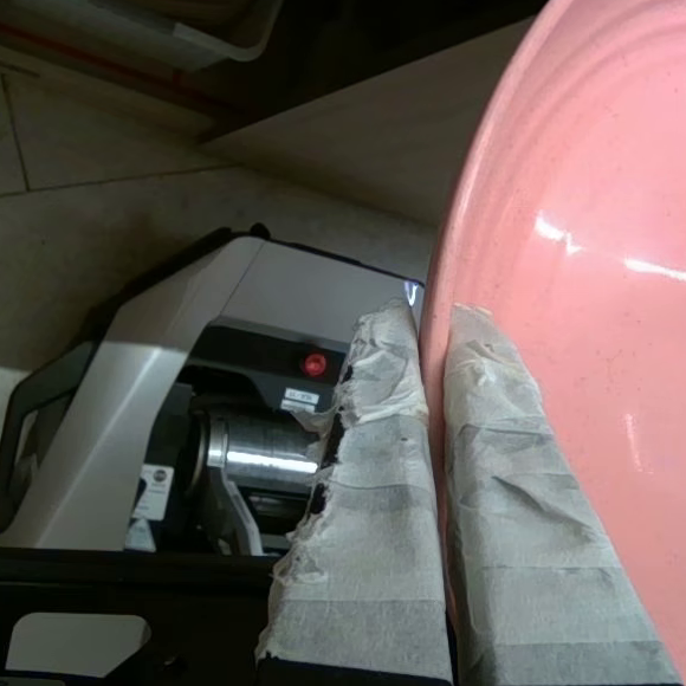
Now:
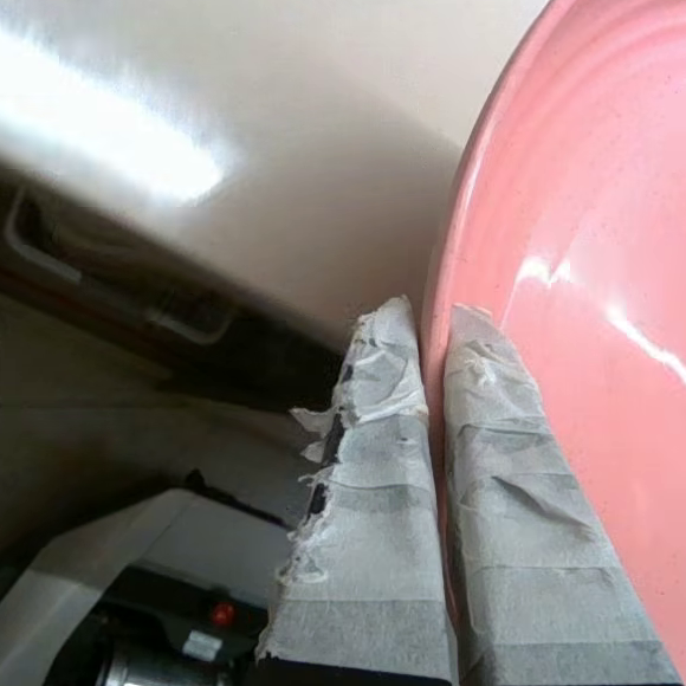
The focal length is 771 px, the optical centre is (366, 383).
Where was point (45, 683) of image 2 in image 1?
[147, 456]
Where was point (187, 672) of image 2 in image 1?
[288, 434]
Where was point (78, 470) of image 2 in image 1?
[133, 249]
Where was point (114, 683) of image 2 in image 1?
[216, 451]
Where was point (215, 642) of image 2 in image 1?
[312, 398]
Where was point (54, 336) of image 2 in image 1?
[75, 102]
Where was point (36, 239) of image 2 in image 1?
out of view
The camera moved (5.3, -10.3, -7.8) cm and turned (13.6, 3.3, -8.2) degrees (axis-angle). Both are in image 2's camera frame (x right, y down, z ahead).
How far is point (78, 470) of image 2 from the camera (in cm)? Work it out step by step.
Match in image 1: (133, 249)
Lens distortion: small
With the camera's turn undone = (133, 249) rotated by (-13.6, -3.3, 8.2) degrees = (97, 397)
Disparity in y = 397 - 470 = -73 px
Pixels from centre = 397 - 383 = 14 px
Depth = (focal length · move down - pixels from centre · move ahead) / disparity = (771 · (-10.3) - 14 · (-7.8)) / (-73) = (-7941.3 - (-109.2)) / (-73) = -7832.1 / (-73) = 107.3 cm
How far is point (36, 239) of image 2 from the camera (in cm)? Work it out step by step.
Match in image 1: out of view, so can't triangulate
Estimated depth ≈ 77.0 cm
